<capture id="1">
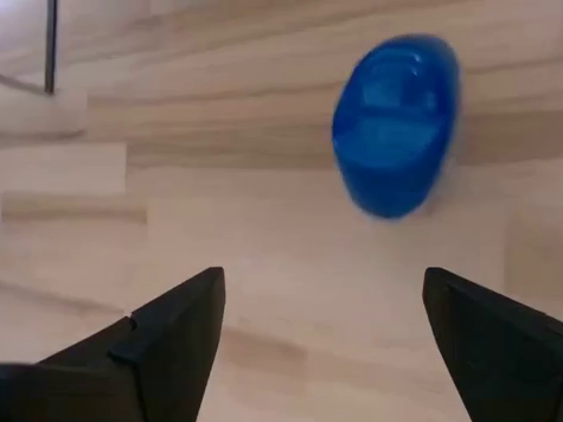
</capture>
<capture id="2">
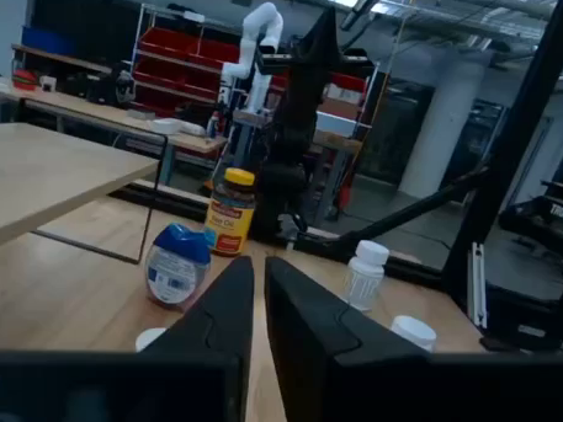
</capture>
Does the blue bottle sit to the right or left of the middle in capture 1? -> Right
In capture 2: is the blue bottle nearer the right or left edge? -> Left
